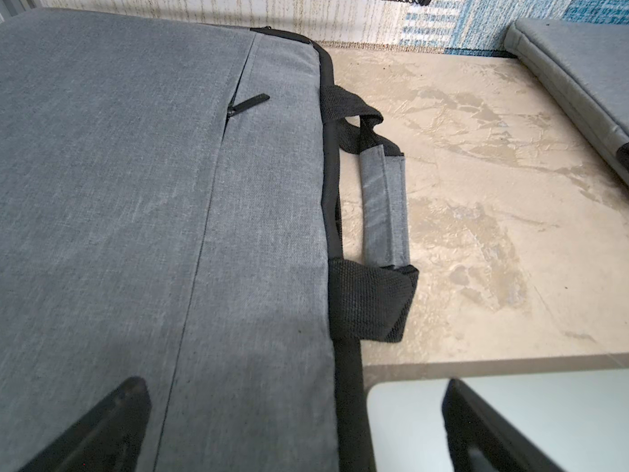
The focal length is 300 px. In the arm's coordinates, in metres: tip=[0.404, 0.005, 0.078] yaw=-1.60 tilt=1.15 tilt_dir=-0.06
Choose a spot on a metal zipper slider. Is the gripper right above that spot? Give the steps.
Metal zipper slider: at (259, 99)
Spot straight below the gripper: (296, 415)
Offset right in the image ≈ -0.029 m
Offset up in the image ≈ 0.185 m
Image right, in the arm's axes = (cos(yaw), sin(yaw)) = (cos(-1.60), sin(-1.60)) = (-0.029, -1.000)
Image up, in the arm's axes = (-sin(yaw), cos(yaw)) = (1.000, -0.029)
Move = offset right × image right + offset up × image up = -0.029 × (-0.029, -1.000) + 0.185 × (1.000, -0.029) = (0.186, 0.024) m
Target = tip + move = (0.404, 0.005) + (0.186, 0.024) = (0.590, 0.029) m
Length of the move = √(0.186² + 0.024²) = 0.188 m
Lined up (within 0.02 m)? 0.188 ≥ 0.02, so no
